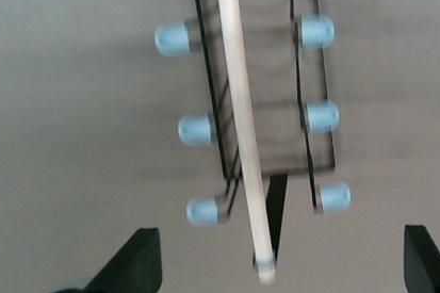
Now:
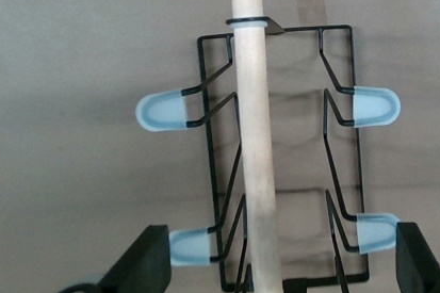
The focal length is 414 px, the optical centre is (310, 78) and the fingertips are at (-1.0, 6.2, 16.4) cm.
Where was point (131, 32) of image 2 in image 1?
out of view
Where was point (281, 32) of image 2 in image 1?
out of view
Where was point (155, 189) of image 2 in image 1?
[168, 103]
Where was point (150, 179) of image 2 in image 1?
[164, 96]
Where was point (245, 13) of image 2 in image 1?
out of view
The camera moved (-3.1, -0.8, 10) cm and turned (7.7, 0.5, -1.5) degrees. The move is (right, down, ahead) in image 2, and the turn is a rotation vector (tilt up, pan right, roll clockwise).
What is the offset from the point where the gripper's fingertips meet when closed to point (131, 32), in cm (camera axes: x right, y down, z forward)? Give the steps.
Same point in image 1: out of view, so can't triangulate
Depth by eye ≈ 35.4 cm
Right of the camera = (x − centre x) × depth / focal length = (131 − 310) × 35.4 / 414 = -15.3 cm
Down from the camera = (y − centre y) × depth / focal length = (32 − 78) × 35.4 / 414 = -3.9 cm
Offset = (right, down, depth) − fingertips = (-15.3, -3.9, 35.4) − (-1.0, 6.2, 16.4) = (-14.3, -10.1, 19.0) cm
Would closing now pinch that exact spot? no
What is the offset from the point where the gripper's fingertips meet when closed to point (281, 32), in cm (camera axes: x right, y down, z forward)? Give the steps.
Same point in image 1: out of view, so can't triangulate
Depth by eye ≈ 32.5 cm
Right of the camera = (x − centre x) × depth / focal length = (281 − 310) × 32.5 / 414 = -2.3 cm
Down from the camera = (y − centre y) × depth / focal length = (32 − 78) × 32.5 / 414 = -3.6 cm
Offset = (right, down, depth) − fingertips = (-2.3, -3.6, 32.5) − (-1.0, 6.2, 16.4) = (-1.3, -9.8, 16.1) cm
Would closing now pinch that exact spot? no
